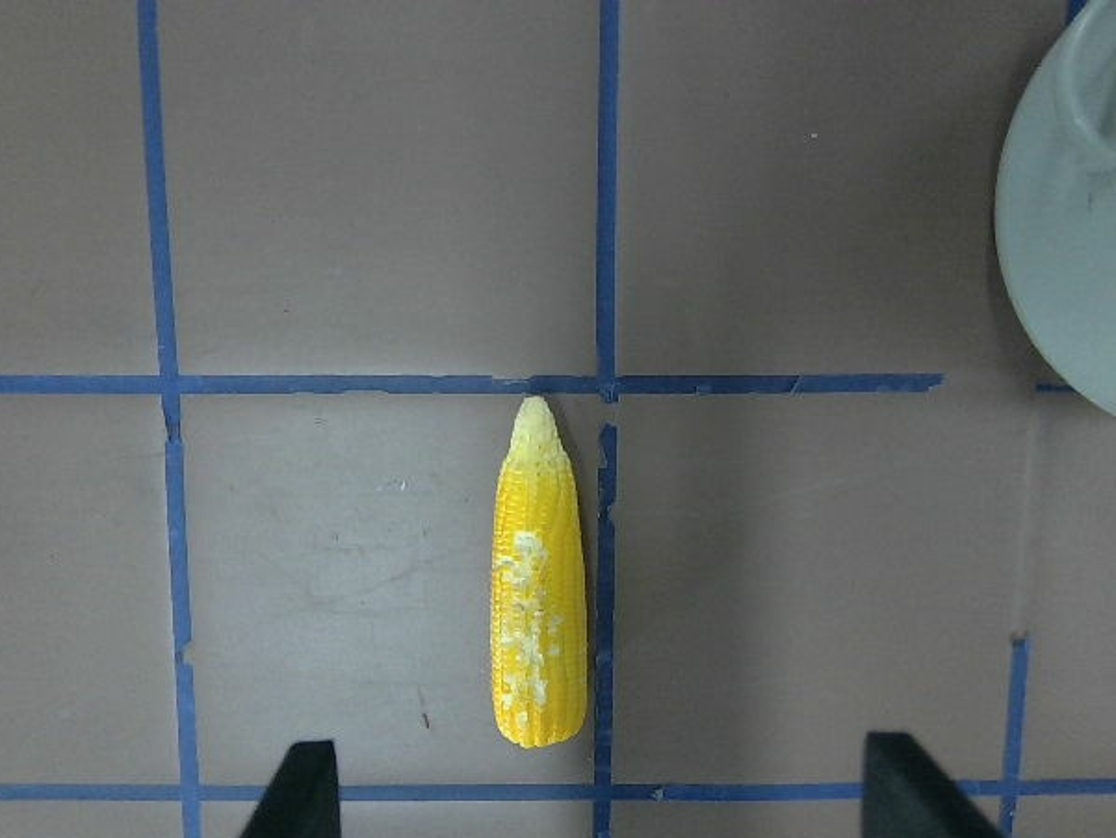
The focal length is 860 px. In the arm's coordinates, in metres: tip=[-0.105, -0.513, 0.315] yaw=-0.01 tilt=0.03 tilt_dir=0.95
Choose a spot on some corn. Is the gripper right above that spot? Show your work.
Corn: pixel (535, 614)
Spot straight below the gripper: (546, 510)
Offset right in the picture: about -0.006 m
Offset up in the picture: about -0.052 m
Picture right, in the arm's axes = (cos(yaw), sin(yaw)) = (cos(-0.01), sin(-0.01)) = (1.000, -0.010)
Picture up, in the arm's axes = (-sin(yaw), cos(yaw)) = (0.010, 1.000)
Move = offset right * picture right + offset up * picture up = -0.006 * (1.000, -0.010) + (-0.052) * (0.010, 1.000) = (-0.007, -0.052) m
Target = tip + move = (-0.105, -0.513) + (-0.007, -0.052) = (-0.112, -0.565) m
Distance to move = sqrt((-0.007)^2 + (-0.052)^2) = 0.052 m
Lined up (within 0.02 m)? 0.052 >= 0.02, so no
